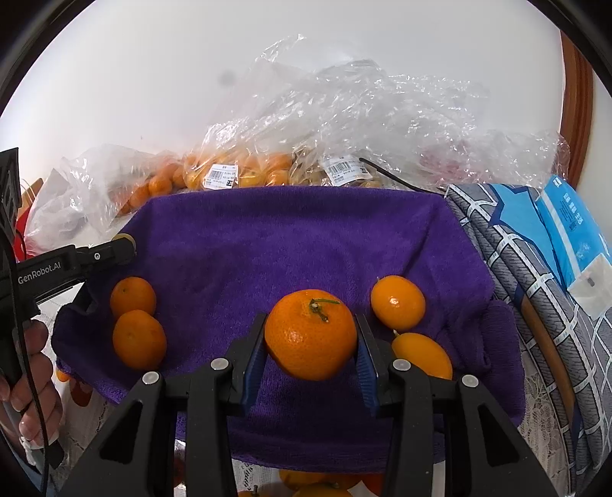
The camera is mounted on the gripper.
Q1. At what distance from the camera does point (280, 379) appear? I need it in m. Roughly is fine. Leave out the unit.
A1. 0.12

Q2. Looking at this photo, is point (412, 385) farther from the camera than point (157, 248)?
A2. No

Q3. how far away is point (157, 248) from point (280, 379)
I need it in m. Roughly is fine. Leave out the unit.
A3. 0.19

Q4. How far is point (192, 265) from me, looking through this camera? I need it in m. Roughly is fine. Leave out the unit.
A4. 0.19

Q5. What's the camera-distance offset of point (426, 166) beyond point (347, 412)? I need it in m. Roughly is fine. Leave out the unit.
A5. 0.14

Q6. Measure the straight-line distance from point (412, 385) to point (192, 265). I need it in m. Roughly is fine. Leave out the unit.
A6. 0.19

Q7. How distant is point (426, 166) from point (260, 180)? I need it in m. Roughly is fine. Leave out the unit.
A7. 0.20

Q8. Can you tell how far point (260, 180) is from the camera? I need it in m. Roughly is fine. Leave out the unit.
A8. 0.26

